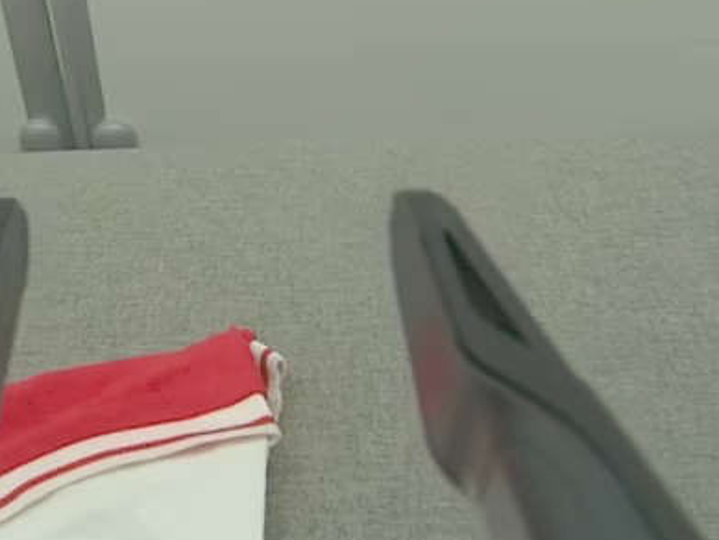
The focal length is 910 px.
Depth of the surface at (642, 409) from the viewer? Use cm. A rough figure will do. About 31 cm.
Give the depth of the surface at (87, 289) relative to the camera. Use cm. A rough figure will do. About 36 cm.
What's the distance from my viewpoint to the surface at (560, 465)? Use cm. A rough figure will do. About 8 cm.
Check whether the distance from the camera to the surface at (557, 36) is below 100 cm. Yes.
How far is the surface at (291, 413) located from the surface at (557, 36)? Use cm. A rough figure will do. About 54 cm.
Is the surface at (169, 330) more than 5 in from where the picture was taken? Yes.
